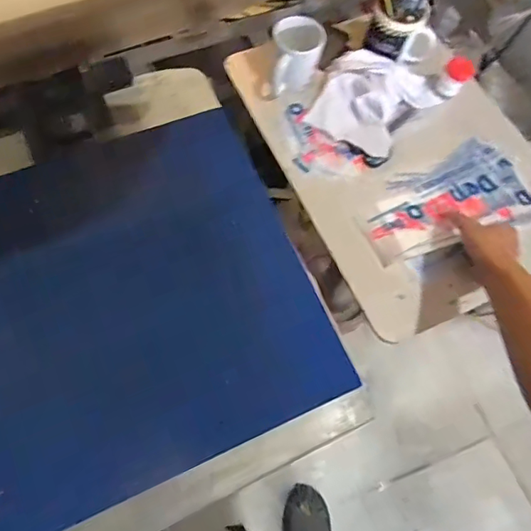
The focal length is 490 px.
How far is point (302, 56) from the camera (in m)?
0.769
